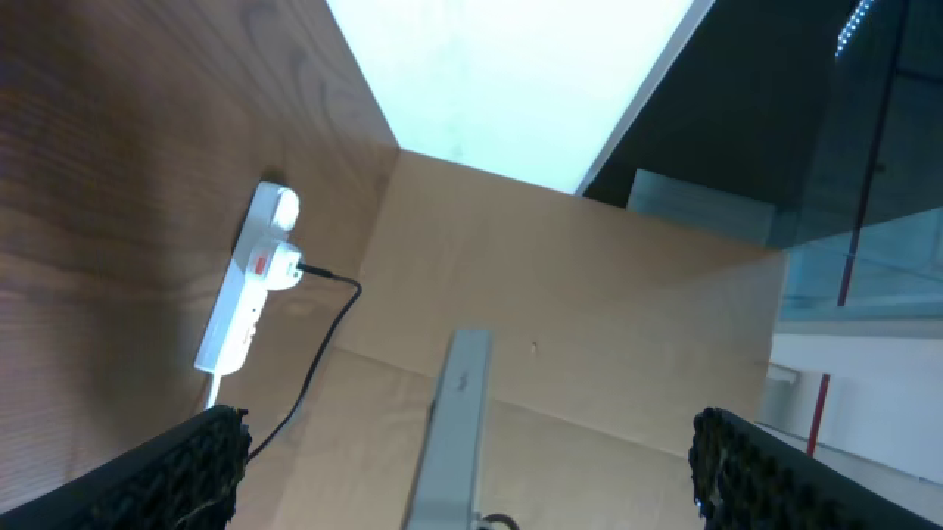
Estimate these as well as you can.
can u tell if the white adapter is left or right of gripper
Left.
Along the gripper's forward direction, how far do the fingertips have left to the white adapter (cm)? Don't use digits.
Thirty-five centimetres.
